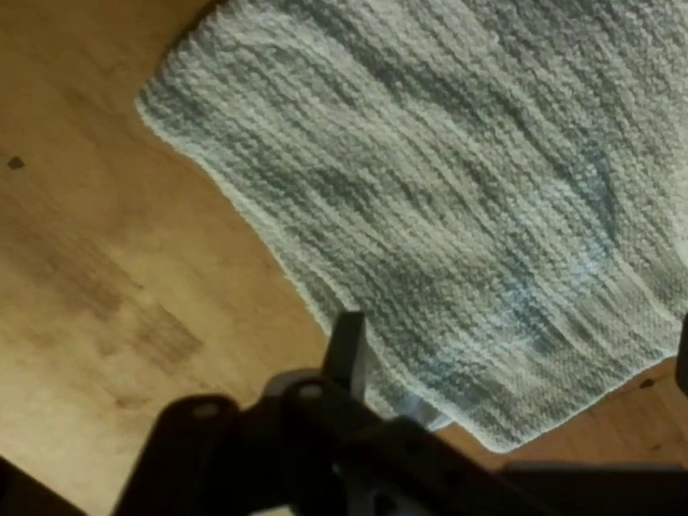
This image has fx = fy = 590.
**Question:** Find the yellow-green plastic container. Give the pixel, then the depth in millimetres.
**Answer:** Can't see any yellow-green plastic container

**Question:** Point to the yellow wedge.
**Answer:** No yellow wedge visible

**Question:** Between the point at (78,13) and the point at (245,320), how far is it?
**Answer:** 129 millimeters

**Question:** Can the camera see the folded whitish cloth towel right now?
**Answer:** Yep

